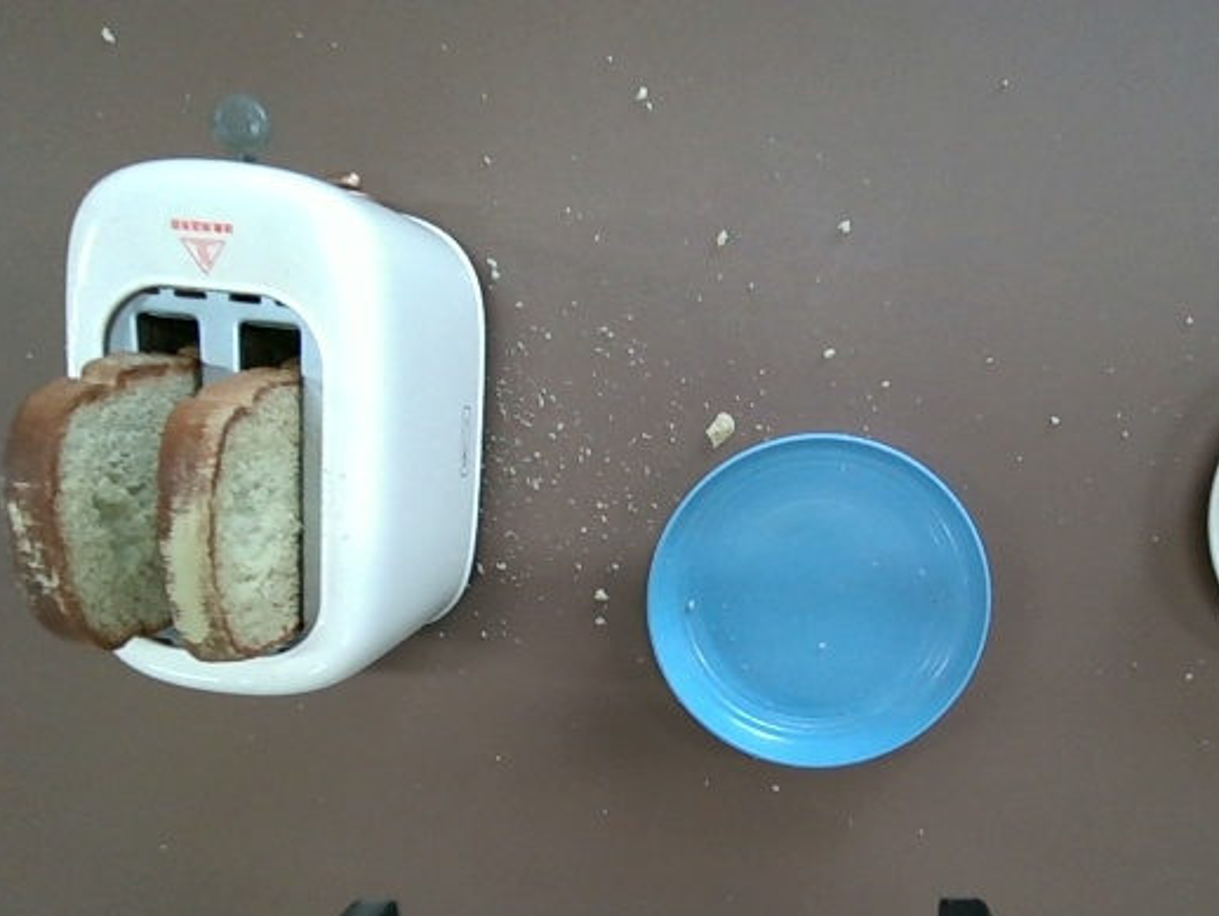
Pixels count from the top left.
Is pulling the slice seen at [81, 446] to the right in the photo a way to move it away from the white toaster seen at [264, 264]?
No.

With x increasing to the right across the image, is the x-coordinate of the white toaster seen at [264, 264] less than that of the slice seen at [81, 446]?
No.

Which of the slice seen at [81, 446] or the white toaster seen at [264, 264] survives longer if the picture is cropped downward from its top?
The slice.

